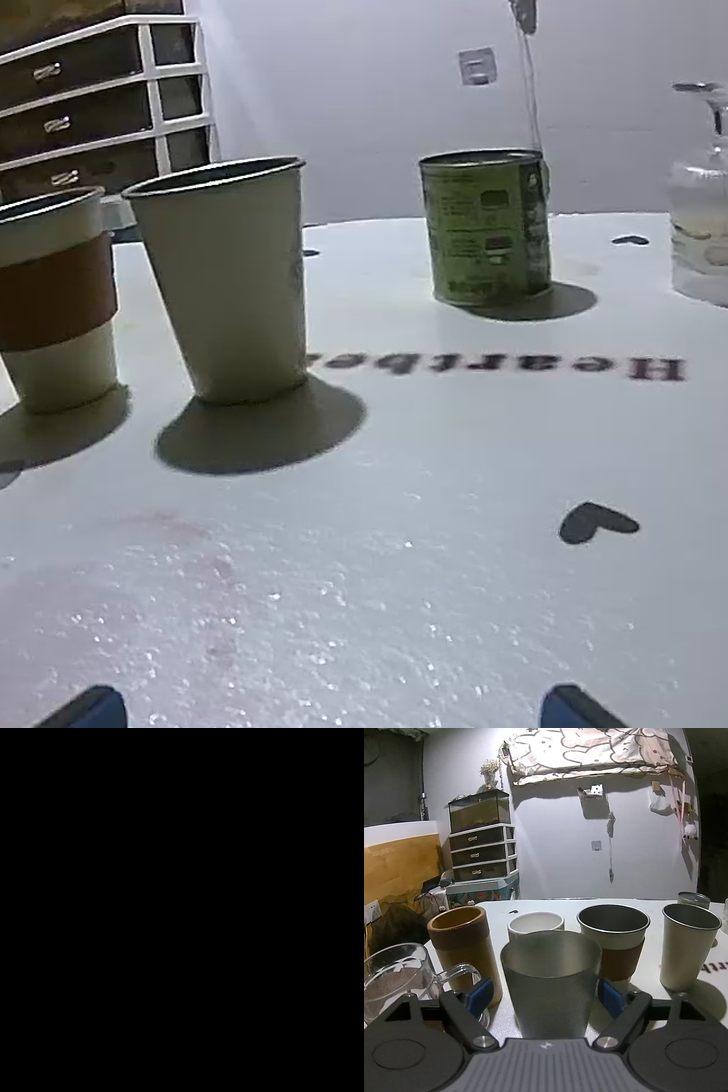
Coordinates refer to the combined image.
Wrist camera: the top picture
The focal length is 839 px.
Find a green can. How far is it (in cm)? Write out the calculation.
Location: (487, 229)
Edge pixels: (427, 235), (548, 222)
Span in the image = √((548 − 427)² + (235 − 222)²) = 122 px
Physical span ≈ 6.9 cm
Distance from the camera = focal length × physical span ÷ span in the image = 839 × 6.9 ÷ 122 = 47.5 cm
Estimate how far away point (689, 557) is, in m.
0.225
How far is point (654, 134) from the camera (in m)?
1.105
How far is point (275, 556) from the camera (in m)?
0.260
